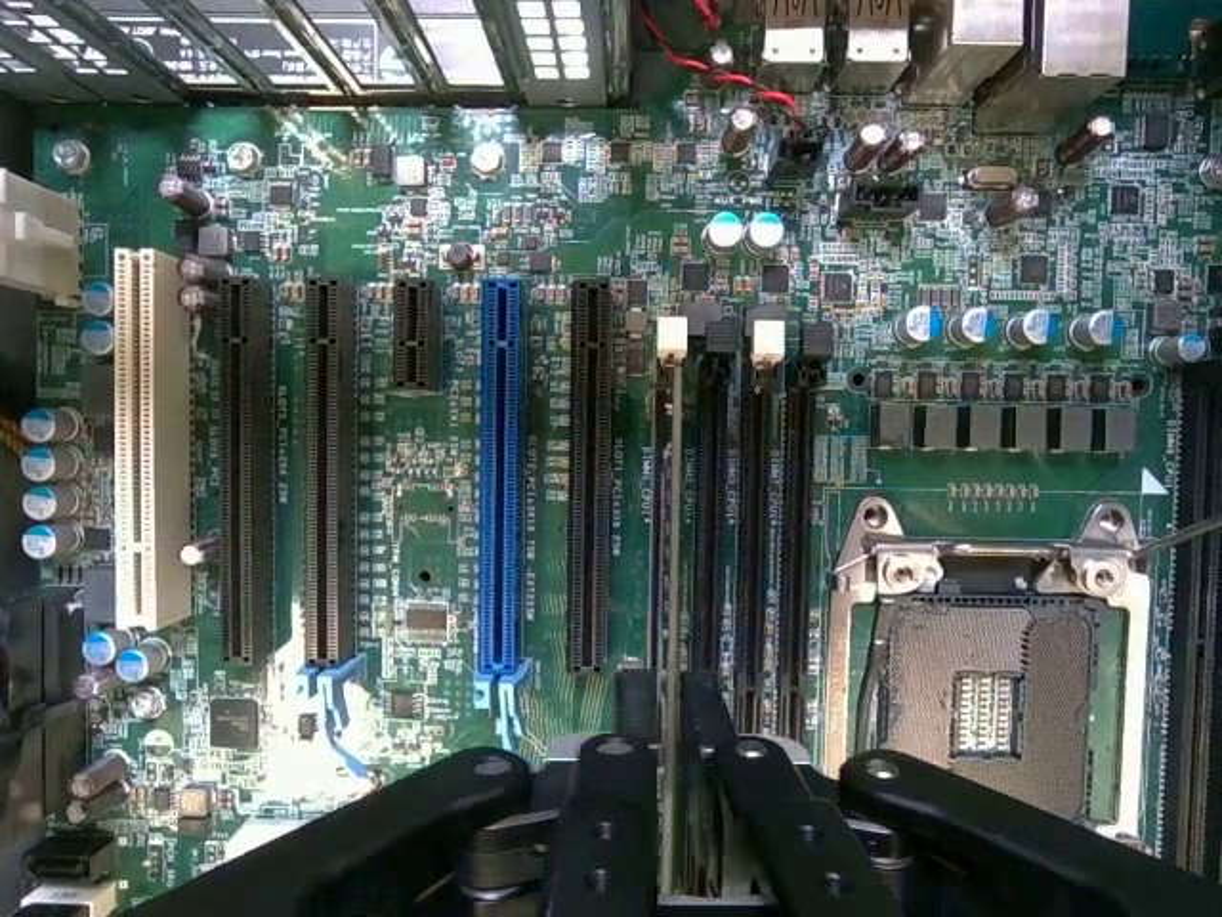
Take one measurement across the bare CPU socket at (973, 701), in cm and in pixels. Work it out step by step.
True span ≈ 5.0 cm
Endpoints: (880, 695), (1090, 709)
Span in pixels = sqrt((1090 - 880)^2 + (709 - 695)^2) = 210 px
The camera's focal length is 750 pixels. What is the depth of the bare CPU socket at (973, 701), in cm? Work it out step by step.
Distance from the camera = focal length * true span / span in pixels = 750 * 5.0 / 210 = 17.9 cm
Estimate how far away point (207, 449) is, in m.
0.18
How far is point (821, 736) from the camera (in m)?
0.18
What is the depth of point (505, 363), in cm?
17.1
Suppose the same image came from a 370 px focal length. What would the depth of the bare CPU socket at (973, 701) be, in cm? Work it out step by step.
Distance from the camera = focal length * true span / span in pixels = 370 * 5.0 / 210 = 8.8 cm
